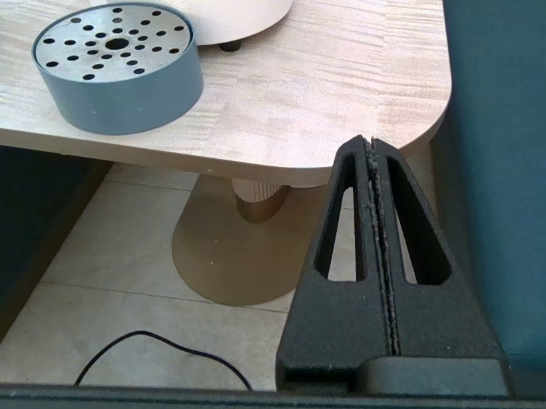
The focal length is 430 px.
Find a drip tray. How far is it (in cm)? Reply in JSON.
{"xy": [116, 66], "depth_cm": 31.9}
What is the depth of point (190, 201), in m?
1.180
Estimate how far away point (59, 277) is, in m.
1.004
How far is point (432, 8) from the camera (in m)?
0.468
